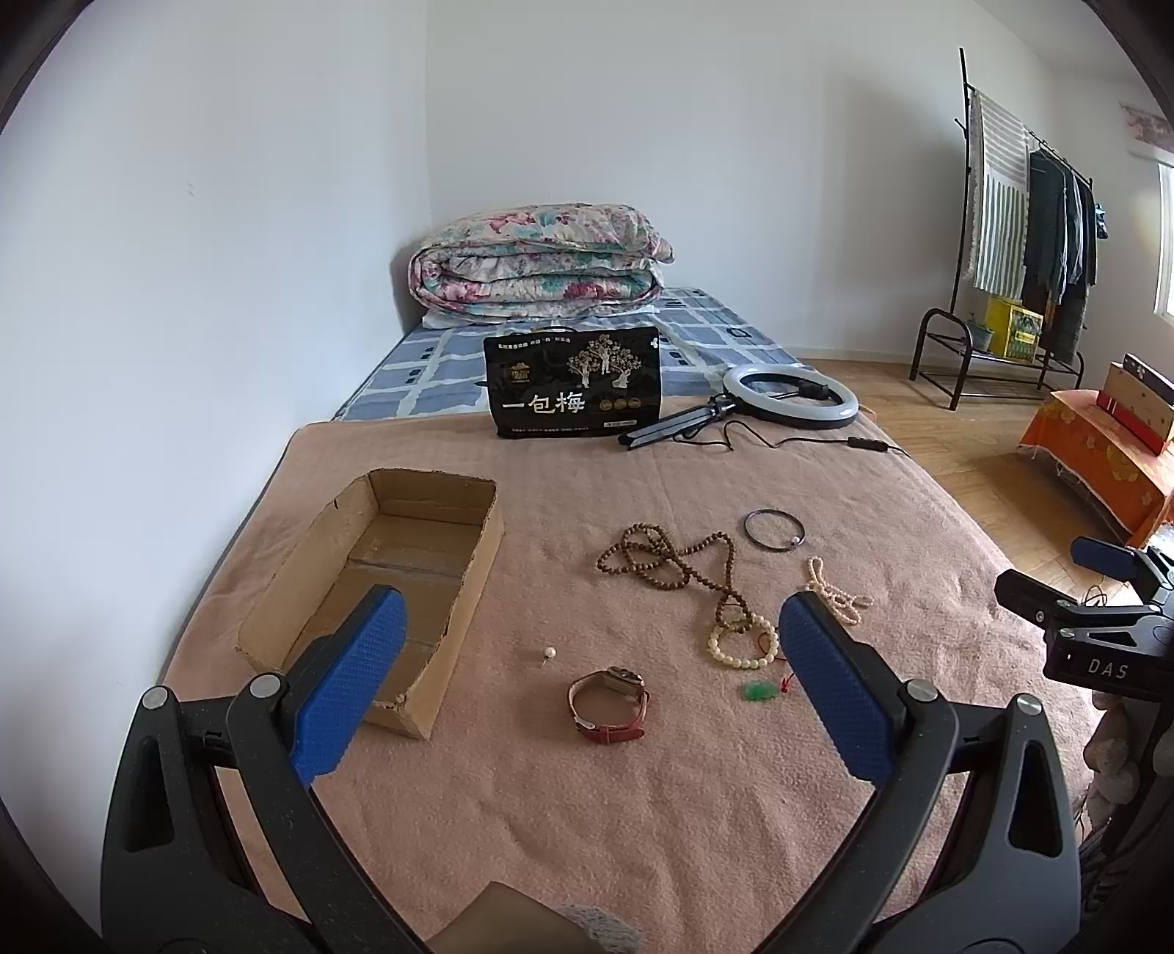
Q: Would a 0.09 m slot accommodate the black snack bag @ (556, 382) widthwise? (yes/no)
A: no
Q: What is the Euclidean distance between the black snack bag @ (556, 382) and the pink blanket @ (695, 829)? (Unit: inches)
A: 20.9 in
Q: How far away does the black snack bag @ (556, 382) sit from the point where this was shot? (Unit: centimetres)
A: 60.4 cm
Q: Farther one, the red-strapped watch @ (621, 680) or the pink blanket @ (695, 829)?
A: the red-strapped watch
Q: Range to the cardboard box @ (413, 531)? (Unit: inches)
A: 18.2 in
